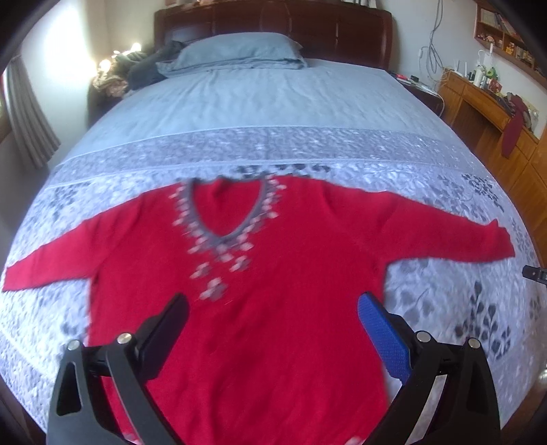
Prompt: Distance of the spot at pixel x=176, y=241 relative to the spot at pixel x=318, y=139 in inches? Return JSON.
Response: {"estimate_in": 15.5}

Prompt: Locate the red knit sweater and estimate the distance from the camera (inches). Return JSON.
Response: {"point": [273, 291], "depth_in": 10.2}

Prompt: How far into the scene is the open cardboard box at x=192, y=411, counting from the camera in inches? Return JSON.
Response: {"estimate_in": null}

